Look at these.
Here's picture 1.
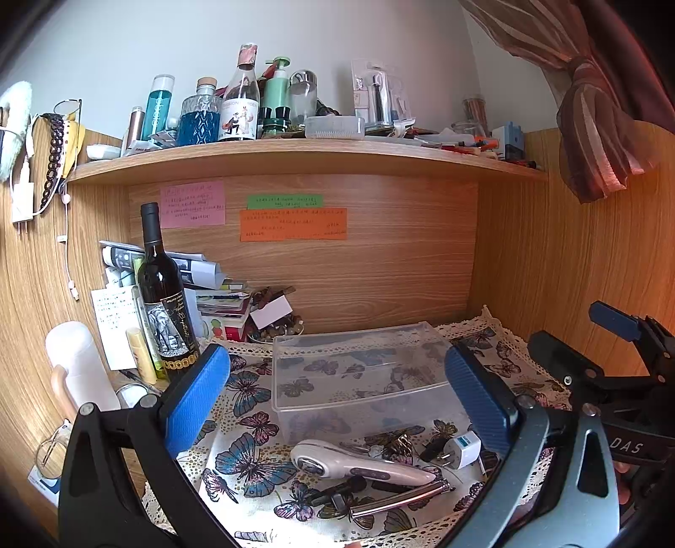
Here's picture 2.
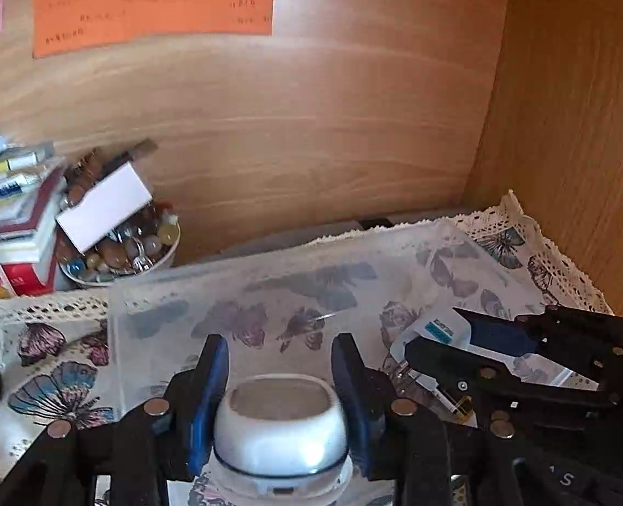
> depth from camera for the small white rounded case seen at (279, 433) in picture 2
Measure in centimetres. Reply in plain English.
The camera is 7.3 cm from the small white rounded case seen at (279, 433) in picture 2.
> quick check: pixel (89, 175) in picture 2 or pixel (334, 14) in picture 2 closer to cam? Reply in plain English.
Pretty sure it's pixel (89, 175) in picture 2.
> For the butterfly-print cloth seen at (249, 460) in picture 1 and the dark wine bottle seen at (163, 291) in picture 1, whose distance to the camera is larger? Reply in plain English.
The dark wine bottle is more distant.
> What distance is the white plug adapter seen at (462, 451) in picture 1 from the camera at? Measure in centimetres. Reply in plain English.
20.2 cm.
